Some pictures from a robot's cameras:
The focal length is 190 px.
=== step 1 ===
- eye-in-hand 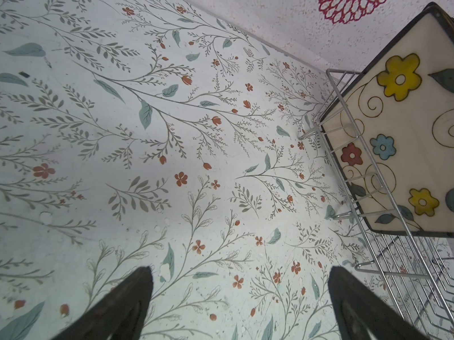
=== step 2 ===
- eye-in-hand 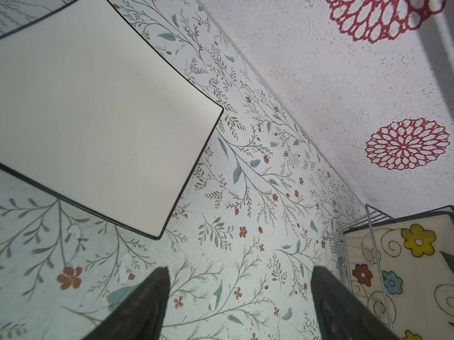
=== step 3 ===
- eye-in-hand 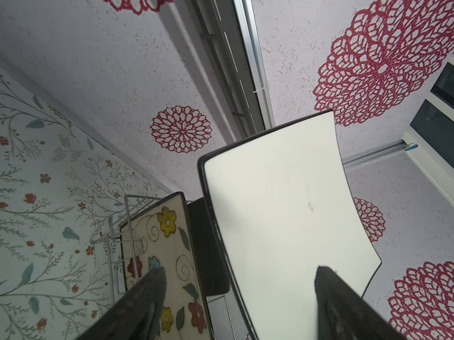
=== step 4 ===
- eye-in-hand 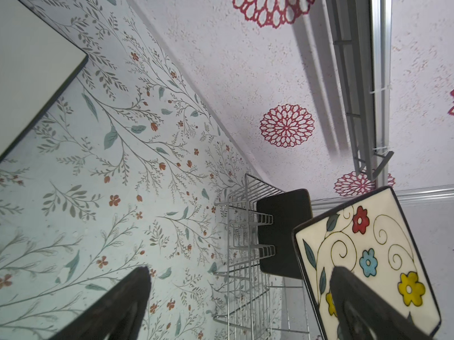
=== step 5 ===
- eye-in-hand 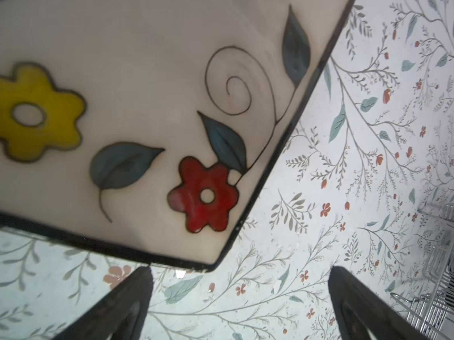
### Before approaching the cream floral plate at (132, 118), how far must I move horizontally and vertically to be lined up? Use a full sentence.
To line the gripper up with the cream floral plate at (132, 118), it should move 5.1 centimetres left and 6.7 centimetres up.

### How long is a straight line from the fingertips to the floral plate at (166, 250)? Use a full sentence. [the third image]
The floral plate at (166, 250) lies roughly 27.8 centimetres from the fingertips.

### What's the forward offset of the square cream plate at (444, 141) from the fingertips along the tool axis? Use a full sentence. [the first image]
Depth-wise, along the approach, the square cream plate at (444, 141) lies in front of the fingers by 12.8 centimetres.

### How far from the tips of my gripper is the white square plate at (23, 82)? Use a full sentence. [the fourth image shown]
Measured at the fingertips, my distance to the white square plate at (23, 82) is 29.4 centimetres.

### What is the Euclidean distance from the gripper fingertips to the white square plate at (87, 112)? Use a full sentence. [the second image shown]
The Euclidean distance from the gripper fingertips to the white square plate at (87, 112) is 22.2 centimetres.

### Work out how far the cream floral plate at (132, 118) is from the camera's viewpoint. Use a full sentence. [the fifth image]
The z-distance from the camera to the cream floral plate at (132, 118) is 9.2 centimetres.

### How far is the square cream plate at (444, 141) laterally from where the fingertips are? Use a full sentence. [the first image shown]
The side offset from the fingertips to the square cream plate at (444, 141) works out to 21.8 centimetres right.

